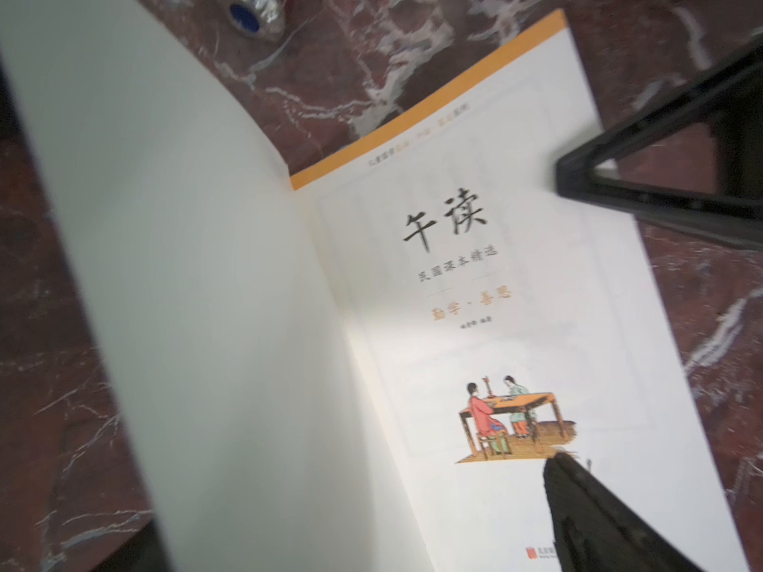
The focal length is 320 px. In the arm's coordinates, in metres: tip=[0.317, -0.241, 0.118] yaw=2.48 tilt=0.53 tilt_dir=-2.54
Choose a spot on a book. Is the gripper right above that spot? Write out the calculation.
Book: pixel (377, 326)
Where the gripper would land: (365, 381)
Offset right in the image ≈ 0.007 m
Offset up in the image ≈ 0.031 m
Image right, in the arm's axes = (cos(yaw), sin(yaw)) = (cos(2.48), sin(2.48)) = (-0.789, 0.614)
Image up, in the arm's axes = (-sin(yaw), cos(yaw)) = (-0.614, -0.789)
Move = offset right · image right + offset up · image up = 0.007 · (-0.789, 0.614) + 0.031 · (-0.614, -0.789) = (-0.025, -0.020) m
Goal = tip + move = (0.317, -0.241) + (-0.025, -0.020) = (0.292, -0.261) m
Length of the move = √((-0.025)² + (-0.020)²) = 0.032 m
Lined up (within 0.02 m)? 0.032 ≥ 0.02, so no
